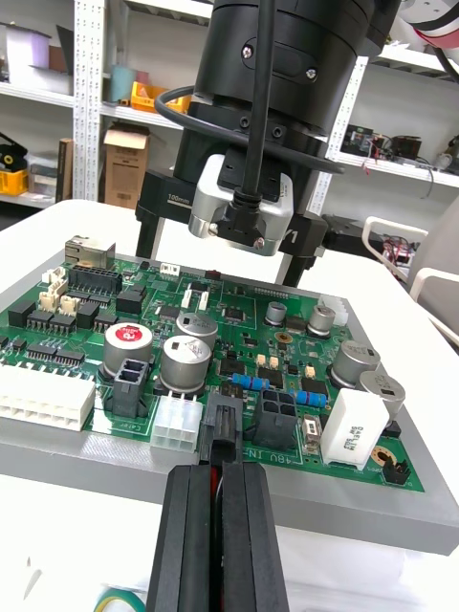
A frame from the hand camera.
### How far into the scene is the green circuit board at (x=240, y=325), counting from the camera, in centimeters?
around 18.6cm

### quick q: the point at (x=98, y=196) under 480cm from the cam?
yep

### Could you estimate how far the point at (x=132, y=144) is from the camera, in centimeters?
around 210.5cm

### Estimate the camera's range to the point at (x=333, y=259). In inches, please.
around 31.6in

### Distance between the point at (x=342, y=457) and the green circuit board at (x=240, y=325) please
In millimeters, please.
around 83mm

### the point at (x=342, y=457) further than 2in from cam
yep

